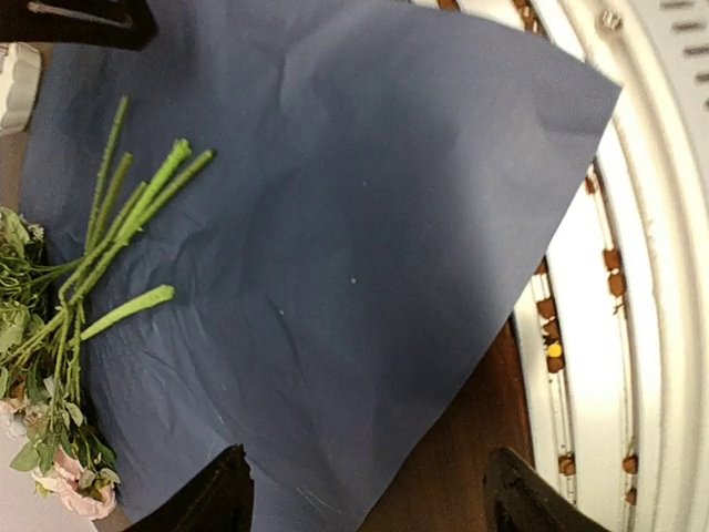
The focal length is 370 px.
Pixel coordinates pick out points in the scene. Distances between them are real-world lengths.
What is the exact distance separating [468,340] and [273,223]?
10.3cm

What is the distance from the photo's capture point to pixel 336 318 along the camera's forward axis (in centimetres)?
16.7

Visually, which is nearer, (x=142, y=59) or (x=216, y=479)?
(x=216, y=479)

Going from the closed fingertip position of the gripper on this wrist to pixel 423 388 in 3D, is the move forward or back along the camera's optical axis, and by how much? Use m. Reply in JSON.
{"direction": "forward", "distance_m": 0.062}

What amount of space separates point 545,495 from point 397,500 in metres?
0.13

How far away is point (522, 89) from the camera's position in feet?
0.40

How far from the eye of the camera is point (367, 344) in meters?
0.16

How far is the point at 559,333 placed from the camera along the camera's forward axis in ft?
0.43

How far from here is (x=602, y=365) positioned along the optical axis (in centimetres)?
12.4

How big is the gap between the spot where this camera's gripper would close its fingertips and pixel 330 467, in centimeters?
10.2

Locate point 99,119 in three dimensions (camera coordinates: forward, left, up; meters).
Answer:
(0.238, 0.220, 0.132)

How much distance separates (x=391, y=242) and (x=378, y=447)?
0.10 meters

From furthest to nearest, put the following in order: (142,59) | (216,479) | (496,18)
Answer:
1. (142,59)
2. (496,18)
3. (216,479)

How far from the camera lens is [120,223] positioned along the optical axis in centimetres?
22.3

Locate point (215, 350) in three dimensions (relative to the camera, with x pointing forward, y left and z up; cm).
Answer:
(20.3, 8.6, -4.3)

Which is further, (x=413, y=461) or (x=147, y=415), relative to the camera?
(x=147, y=415)

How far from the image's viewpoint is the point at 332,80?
15.1 centimetres

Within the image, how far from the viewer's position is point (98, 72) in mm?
237

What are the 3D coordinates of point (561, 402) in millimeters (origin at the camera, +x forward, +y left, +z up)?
(132, -81, -51)

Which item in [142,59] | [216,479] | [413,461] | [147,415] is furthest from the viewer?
[147,415]

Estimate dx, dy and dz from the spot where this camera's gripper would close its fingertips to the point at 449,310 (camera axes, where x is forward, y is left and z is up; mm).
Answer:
(52, -33, 40)

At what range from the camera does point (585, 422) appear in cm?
12.8

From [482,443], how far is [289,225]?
0.433 ft

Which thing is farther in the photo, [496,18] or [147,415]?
[147,415]

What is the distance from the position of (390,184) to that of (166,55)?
18.8 centimetres

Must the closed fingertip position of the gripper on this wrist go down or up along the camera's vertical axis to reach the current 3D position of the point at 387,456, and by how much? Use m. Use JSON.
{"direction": "down", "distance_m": 0.033}

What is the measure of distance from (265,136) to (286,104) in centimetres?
1.9
